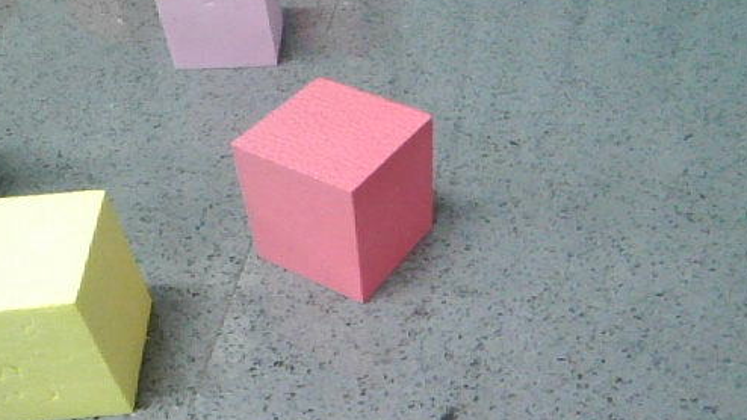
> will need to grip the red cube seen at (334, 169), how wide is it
About 4 in.
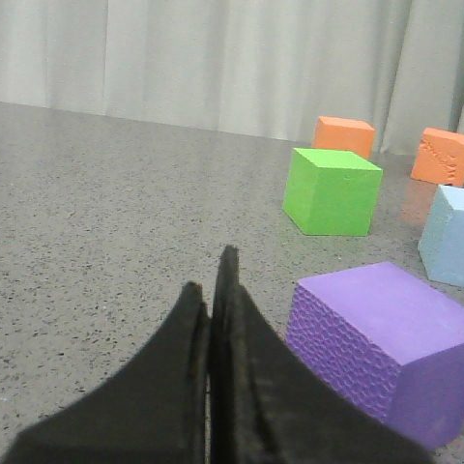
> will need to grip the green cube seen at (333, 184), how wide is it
About 3 in.
